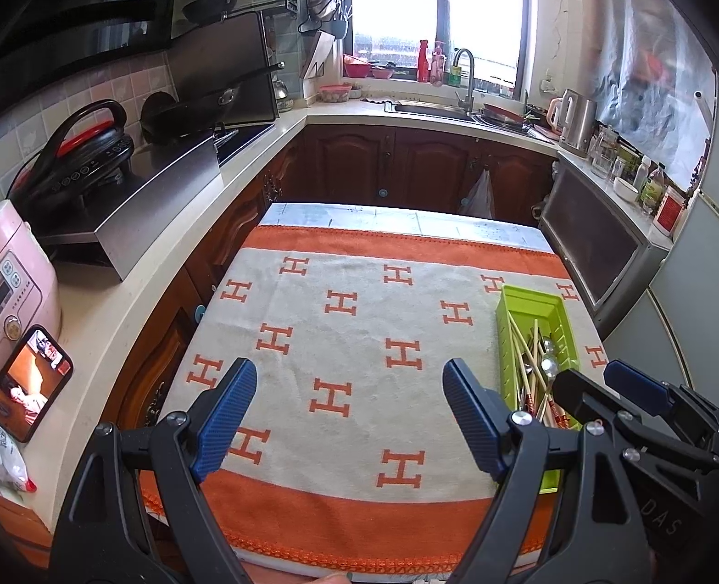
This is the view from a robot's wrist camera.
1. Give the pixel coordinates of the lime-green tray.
(x=531, y=303)
